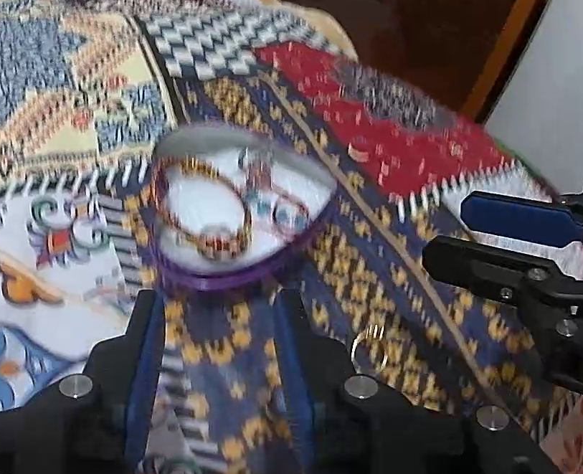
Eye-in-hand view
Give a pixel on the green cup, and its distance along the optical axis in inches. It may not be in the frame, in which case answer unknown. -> unknown
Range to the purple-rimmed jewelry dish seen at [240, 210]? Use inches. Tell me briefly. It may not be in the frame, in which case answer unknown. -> Somewhere near 8.6 in.
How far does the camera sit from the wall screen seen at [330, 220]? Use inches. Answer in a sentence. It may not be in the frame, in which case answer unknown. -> unknown
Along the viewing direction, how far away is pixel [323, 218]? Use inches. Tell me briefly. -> About 8.5 in.
